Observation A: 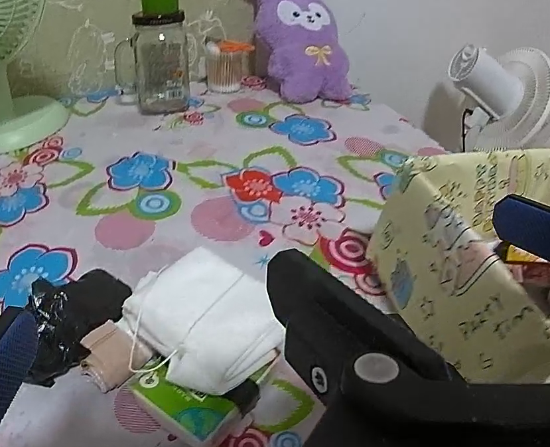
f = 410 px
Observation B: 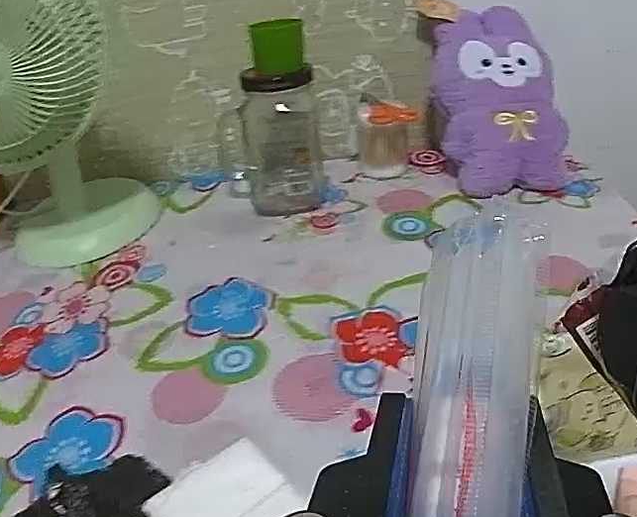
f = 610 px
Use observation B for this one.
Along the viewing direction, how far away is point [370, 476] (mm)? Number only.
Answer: 91
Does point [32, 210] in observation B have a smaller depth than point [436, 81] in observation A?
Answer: Yes.
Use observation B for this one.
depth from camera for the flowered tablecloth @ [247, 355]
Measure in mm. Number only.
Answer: 432
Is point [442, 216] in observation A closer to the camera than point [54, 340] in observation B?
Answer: Yes.
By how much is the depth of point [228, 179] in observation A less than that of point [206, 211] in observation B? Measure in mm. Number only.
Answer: 232
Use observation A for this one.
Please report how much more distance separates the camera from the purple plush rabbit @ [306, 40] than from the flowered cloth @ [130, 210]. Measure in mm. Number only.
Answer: 214
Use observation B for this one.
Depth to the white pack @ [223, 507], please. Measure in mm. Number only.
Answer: 264
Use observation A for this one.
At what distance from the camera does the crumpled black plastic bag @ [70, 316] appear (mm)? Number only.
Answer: 218
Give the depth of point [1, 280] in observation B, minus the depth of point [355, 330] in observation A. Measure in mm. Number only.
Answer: 488
